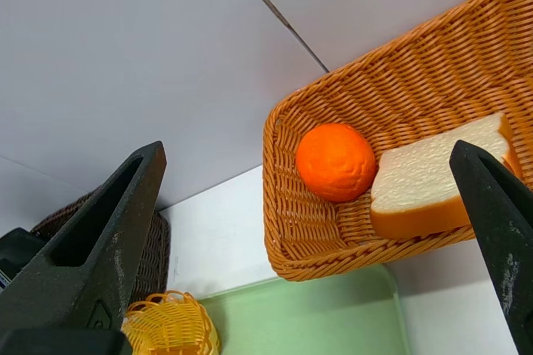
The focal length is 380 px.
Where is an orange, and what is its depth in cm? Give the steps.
Pixel: (333, 157)
Endpoints: (318, 126), (354, 198)
Apparent span = sqrt((354 - 318)^2 + (198 - 126)^2) = 80 px
Real span ≈ 7.7 cm
Depth = focal length * real span / apparent span = 380 * 7.7 / 80 = 36.6 cm
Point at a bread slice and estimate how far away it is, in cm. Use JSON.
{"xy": [418, 208], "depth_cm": 24.2}
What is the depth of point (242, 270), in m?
0.459
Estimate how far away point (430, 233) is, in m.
0.243
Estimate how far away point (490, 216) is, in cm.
10.1
